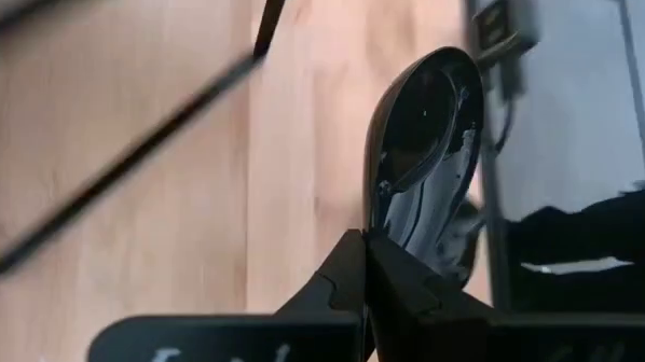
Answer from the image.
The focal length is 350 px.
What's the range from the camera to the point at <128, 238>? 207 mm
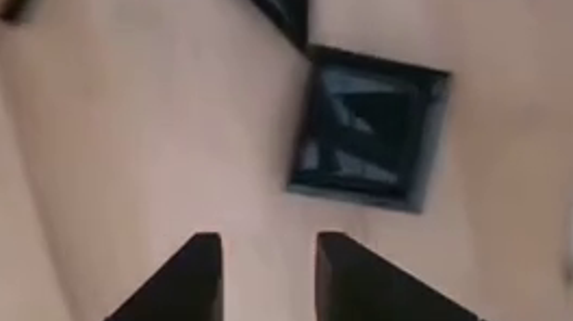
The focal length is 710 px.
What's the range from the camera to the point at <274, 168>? 309 mm
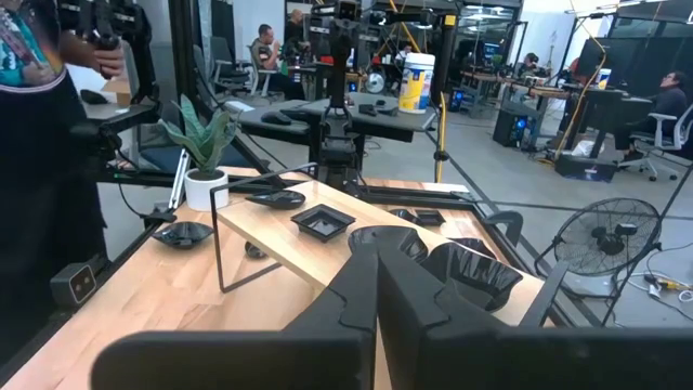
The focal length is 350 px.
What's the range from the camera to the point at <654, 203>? 3330 mm
